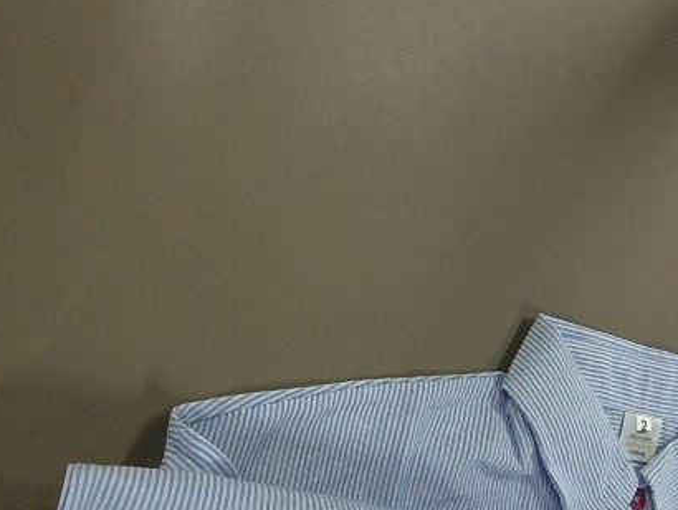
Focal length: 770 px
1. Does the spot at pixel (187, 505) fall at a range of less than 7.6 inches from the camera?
No.
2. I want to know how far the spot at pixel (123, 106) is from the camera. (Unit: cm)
The camera is 30.4 centimetres from the spot at pixel (123, 106).
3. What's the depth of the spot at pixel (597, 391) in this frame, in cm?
The spot at pixel (597, 391) sits about 38.8 centimetres away.
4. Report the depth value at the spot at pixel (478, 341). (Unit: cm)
Depth: 36.7 centimetres.
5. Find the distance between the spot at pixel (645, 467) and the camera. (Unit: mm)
Its depth is about 400 millimetres.
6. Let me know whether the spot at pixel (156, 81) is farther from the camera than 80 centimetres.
No.
